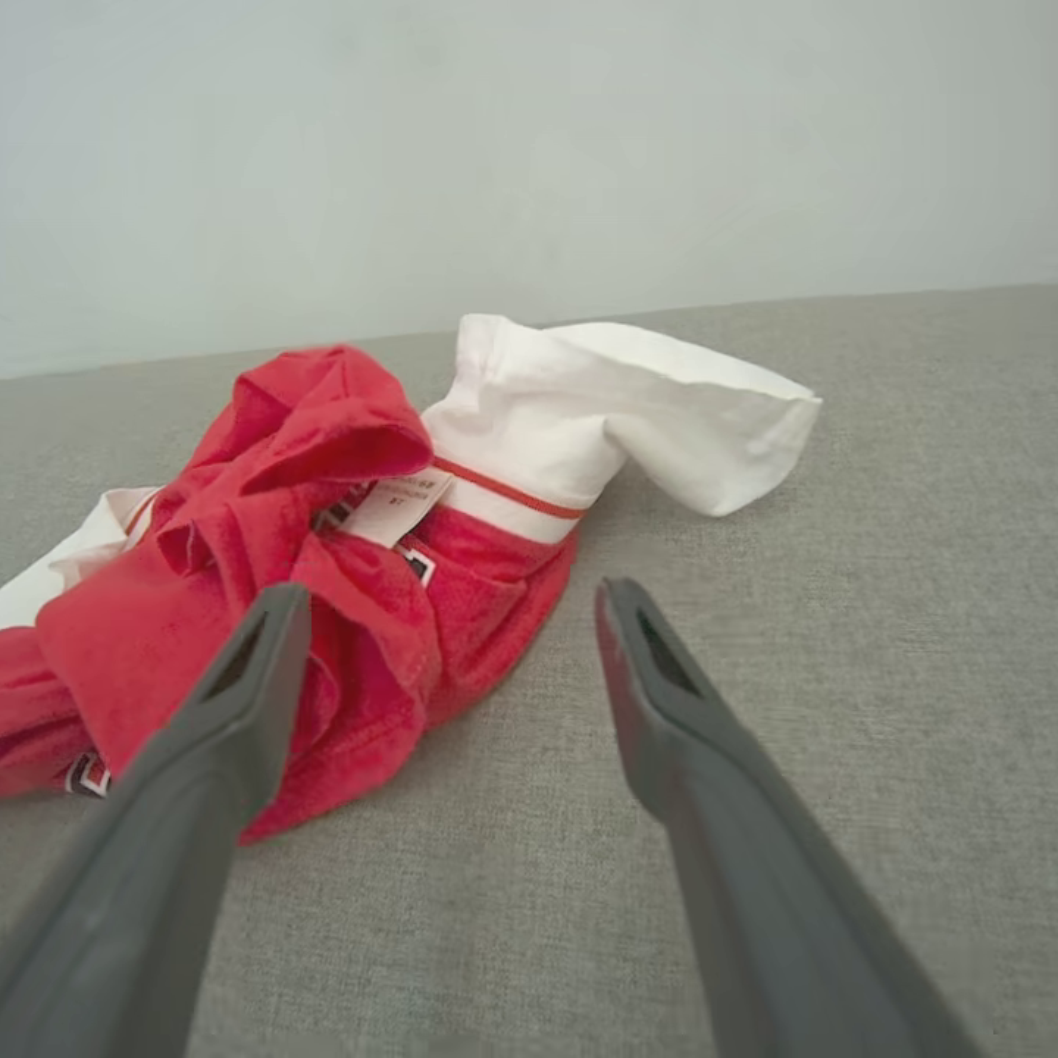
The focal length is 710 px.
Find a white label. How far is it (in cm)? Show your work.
Position in the image: (388, 516)
Opposite edges: (366, 538), (427, 467)
Size in pixels = √((427 - 366)² + (538 - 467)²) = 94 px
Actual size ≈ 2.9 cm
Distance from the camera = focal length · actual size / size in pixels = 710 · 2.9 / 94 = 21.9 cm
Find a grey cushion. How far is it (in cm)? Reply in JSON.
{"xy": [1046, 626], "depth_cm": 19.9}
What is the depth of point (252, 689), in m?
0.09
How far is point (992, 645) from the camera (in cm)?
19.9
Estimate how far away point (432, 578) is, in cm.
20.8
